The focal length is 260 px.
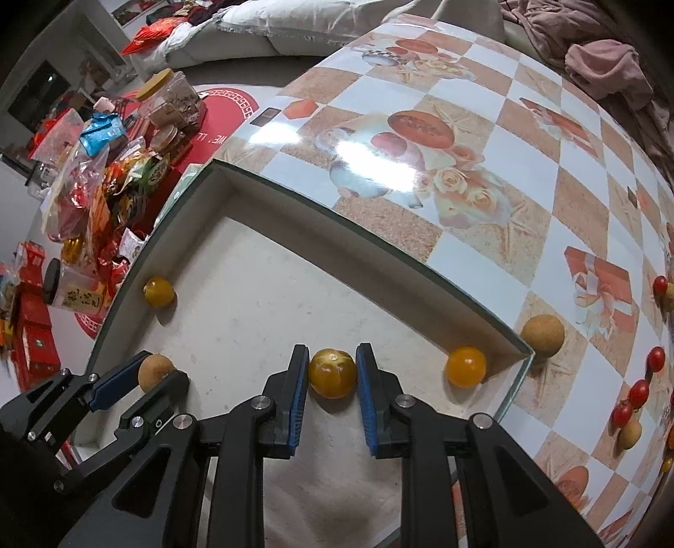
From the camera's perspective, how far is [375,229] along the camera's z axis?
149mm

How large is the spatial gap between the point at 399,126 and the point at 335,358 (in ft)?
0.560

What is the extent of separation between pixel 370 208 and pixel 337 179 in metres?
0.032

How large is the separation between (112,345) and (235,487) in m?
0.169

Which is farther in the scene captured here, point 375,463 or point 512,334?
point 375,463

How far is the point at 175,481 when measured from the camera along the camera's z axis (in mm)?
41

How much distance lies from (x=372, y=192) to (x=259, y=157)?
96 millimetres

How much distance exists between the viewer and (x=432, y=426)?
0.065 metres

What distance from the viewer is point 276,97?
0.652ft

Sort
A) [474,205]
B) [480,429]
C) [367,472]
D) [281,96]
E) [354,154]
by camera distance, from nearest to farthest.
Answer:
1. [480,429]
2. [367,472]
3. [474,205]
4. [354,154]
5. [281,96]

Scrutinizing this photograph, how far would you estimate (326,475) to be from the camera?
0.115 m

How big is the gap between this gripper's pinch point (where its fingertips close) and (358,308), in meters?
0.030

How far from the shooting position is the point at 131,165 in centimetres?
40.2

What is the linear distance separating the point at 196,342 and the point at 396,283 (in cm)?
12.5

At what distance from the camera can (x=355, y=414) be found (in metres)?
0.123

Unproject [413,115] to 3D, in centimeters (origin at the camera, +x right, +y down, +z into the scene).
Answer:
(6.6, -13.7, 16.6)

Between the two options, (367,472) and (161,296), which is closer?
(367,472)

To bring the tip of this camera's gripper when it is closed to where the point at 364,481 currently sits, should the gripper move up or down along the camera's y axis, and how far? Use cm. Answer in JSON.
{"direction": "down", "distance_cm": 6.9}

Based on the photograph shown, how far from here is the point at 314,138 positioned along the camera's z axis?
0.174 meters

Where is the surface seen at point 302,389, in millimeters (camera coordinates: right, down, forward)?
(-11, 39, 93)

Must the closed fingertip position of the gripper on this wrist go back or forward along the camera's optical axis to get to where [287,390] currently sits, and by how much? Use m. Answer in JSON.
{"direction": "back", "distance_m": 0.042}

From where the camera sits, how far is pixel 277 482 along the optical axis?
117 millimetres

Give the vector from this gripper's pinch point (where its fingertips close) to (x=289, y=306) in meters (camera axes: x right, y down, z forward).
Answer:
(-0.024, -0.026, 0.014)

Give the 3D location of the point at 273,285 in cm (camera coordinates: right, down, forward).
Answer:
(-3.3, -0.1, 14.8)

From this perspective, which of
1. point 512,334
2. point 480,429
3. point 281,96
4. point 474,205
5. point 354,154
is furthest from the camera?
point 281,96

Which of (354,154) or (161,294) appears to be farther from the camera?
(354,154)

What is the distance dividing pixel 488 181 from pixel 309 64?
144.6cm
